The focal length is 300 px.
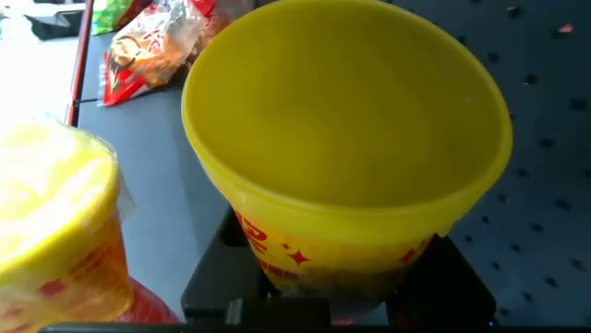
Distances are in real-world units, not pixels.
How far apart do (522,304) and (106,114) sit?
537 millimetres

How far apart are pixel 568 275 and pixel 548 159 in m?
0.069

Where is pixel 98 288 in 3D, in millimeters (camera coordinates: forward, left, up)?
(99, 65, -40)

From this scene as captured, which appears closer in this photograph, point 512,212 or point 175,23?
point 512,212

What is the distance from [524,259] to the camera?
19.4 cm

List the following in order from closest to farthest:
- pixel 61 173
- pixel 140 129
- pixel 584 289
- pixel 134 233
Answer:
pixel 61 173 < pixel 584 289 < pixel 134 233 < pixel 140 129

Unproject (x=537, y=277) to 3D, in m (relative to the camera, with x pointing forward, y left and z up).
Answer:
(0.189, -0.154, -0.071)

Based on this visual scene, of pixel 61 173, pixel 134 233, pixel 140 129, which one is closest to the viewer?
pixel 61 173

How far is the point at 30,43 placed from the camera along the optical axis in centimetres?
242.5

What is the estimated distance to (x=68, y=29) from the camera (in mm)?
2533

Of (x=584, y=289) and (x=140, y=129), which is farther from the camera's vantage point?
(x=140, y=129)

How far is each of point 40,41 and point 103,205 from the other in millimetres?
3335

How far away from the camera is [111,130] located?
0.430 meters

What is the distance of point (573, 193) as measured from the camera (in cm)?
16.0

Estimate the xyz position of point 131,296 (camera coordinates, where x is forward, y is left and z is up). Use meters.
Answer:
(0.117, 0.064, -0.051)

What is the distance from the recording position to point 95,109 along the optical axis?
18.04 inches

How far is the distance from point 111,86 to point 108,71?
4.1 centimetres

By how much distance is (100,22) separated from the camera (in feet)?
2.102

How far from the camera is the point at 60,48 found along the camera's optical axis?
2365mm

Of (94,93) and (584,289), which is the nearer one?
(584,289)

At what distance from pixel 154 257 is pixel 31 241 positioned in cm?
24.7

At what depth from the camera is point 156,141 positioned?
42.4cm

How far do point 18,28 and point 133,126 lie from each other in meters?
3.223
